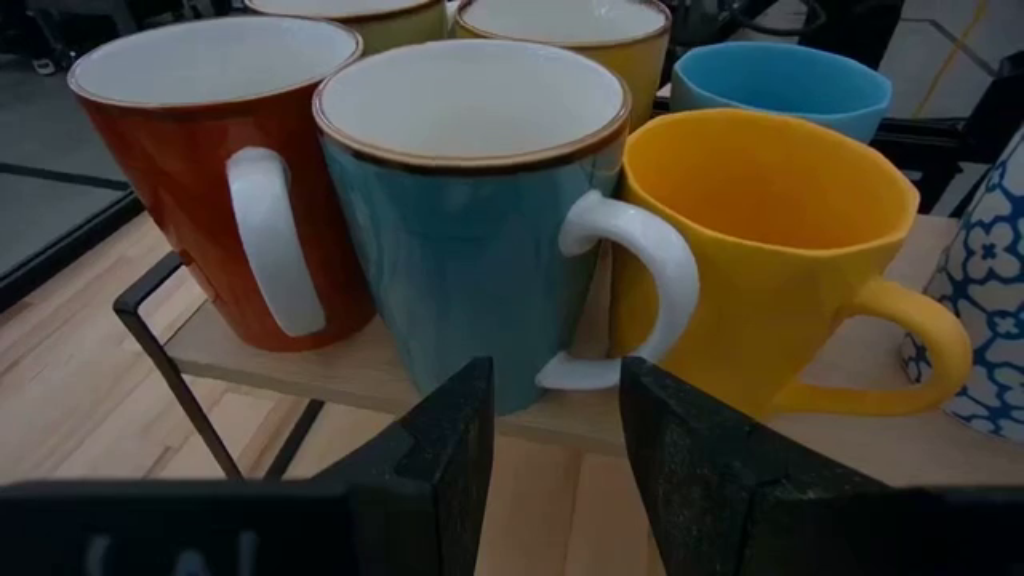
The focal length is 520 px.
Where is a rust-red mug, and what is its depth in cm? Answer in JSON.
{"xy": [218, 176], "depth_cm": 16.0}
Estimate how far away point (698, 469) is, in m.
0.071
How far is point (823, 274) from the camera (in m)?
0.133
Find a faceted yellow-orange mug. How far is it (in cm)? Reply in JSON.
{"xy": [770, 255], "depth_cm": 13.0}
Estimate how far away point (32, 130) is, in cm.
266.4
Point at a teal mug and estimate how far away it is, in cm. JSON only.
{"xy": [472, 200], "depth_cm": 13.0}
